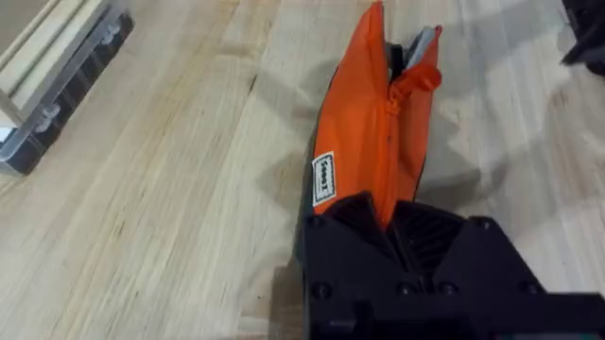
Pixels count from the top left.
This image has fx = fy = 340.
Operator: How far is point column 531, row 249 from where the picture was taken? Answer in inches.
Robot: About 11.2in from the camera.
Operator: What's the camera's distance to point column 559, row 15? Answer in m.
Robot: I'd say 0.460m.
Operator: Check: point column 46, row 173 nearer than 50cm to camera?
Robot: Yep.
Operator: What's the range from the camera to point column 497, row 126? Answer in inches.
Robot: Around 13.7in.
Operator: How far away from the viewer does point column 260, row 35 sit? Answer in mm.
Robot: Depth: 376mm.
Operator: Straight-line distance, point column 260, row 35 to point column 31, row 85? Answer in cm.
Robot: Roughly 21.5cm.
